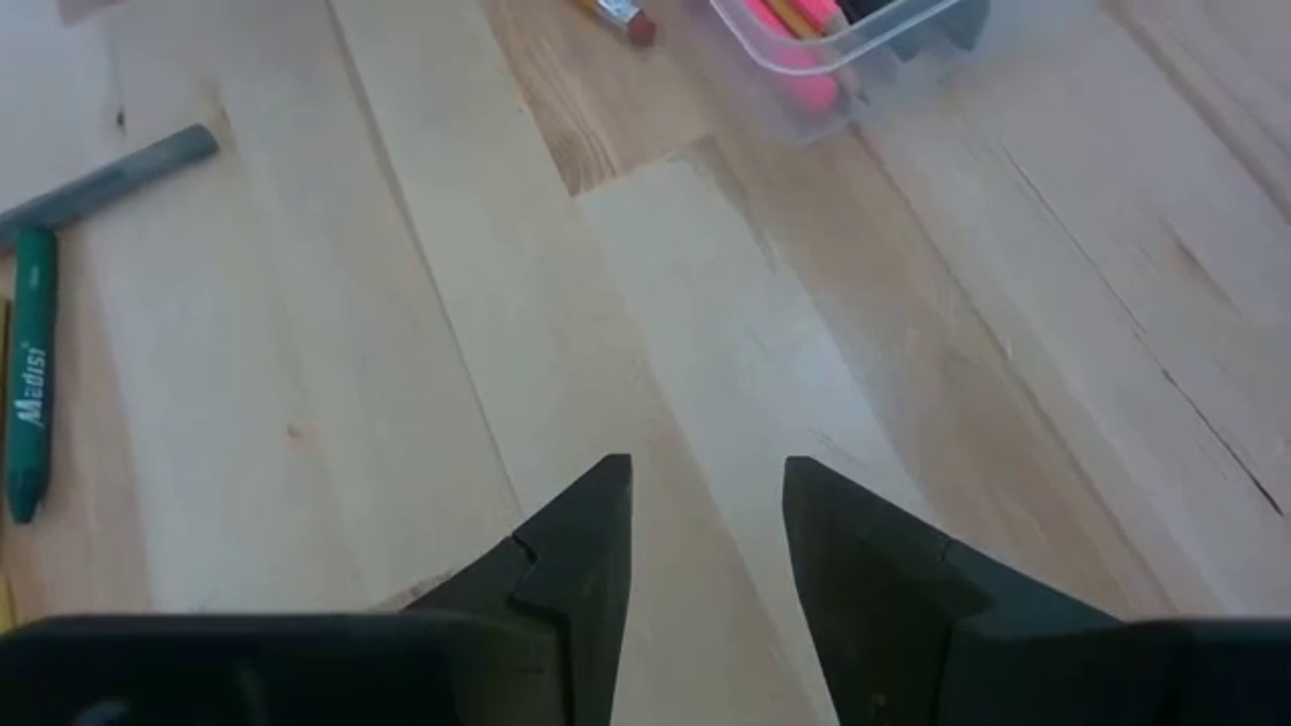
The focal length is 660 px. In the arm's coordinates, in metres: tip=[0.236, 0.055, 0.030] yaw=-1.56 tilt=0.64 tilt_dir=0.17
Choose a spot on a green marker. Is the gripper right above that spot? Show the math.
Green marker: at (29, 404)
Where the gripper would land: (718, 501)
Error right in the picture ≈ -0.187 m
Error up in the picture ≈ 0.027 m
Picture right, in the arm's axes = (cos(yaw), sin(yaw)) = (cos(-1.56), sin(-1.56)) = (0.011, -1.000)
Picture up, in the arm's axes = (-sin(yaw), cos(yaw)) = (1.000, 0.011)
Move = error right * picture right + error up * picture up = -0.187 * (0.011, -1.000) + 0.027 * (1.000, 0.011) = (0.025, 0.187) m
New position = tip + move = (0.236, 0.055) + (0.025, 0.187) = (0.261, 0.242) m
Length of the move = sqrt(0.025^2 + 0.187^2) = 0.189 m
Lined up (within 0.02 m)? 0.189 >= 0.02, so no
